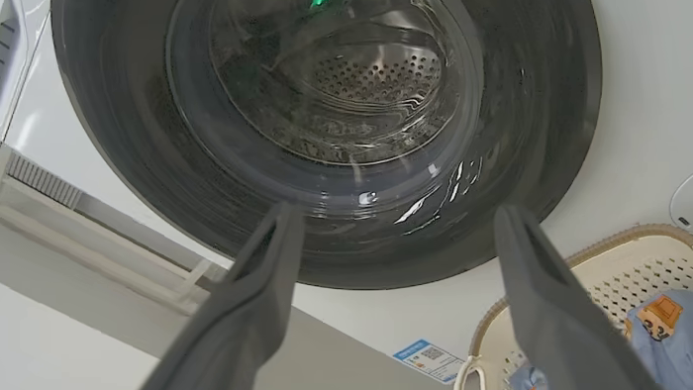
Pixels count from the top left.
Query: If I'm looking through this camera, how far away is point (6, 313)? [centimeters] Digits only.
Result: 142.1
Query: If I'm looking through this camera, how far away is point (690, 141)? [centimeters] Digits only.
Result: 41.7
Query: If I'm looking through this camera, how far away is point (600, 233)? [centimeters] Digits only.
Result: 50.5
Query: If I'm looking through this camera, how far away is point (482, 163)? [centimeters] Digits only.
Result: 44.2
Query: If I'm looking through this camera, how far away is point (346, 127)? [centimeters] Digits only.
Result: 51.3
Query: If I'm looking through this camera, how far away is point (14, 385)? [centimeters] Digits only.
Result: 145.5
